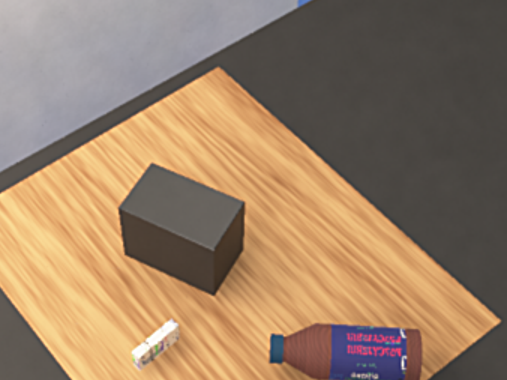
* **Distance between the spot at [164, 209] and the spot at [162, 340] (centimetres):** 13.5
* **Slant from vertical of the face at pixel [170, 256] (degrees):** 0
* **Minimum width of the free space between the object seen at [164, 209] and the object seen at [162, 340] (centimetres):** 5.9
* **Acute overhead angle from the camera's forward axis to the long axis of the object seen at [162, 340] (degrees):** 43
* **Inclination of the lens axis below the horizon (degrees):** 53
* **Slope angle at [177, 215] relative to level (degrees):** 0
